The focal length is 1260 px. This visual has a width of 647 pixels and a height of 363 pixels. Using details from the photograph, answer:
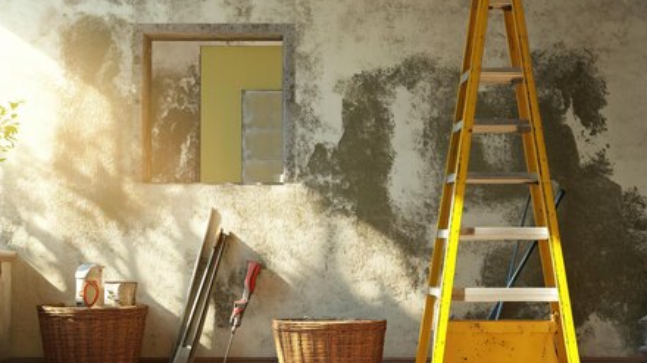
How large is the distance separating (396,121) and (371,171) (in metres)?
0.31

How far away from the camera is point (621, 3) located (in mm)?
7091

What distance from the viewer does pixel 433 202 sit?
703cm

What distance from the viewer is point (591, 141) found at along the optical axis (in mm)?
7050

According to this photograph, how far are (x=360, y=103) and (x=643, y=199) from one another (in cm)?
167

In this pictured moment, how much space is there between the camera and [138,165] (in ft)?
23.3

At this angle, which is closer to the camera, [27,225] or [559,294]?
[559,294]

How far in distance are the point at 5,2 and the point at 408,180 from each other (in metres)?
2.51

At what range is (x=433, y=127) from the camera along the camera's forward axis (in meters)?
7.06

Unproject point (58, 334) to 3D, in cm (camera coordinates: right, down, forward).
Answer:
(-140, 81, 664)

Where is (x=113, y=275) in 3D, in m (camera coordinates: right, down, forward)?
(-1.18, 0.53, 7.08)

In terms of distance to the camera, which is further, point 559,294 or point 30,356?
point 30,356

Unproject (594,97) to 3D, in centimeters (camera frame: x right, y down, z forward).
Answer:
(153, -47, 706)

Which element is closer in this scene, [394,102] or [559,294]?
[559,294]

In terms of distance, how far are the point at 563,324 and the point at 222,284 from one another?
2108 millimetres

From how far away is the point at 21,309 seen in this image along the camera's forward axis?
7.08m

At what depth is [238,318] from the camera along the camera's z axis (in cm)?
680

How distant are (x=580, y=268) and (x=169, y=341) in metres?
2.33

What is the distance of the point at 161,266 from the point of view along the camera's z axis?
7.06m

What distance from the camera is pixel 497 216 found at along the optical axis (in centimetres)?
704

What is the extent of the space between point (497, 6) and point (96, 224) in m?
2.58
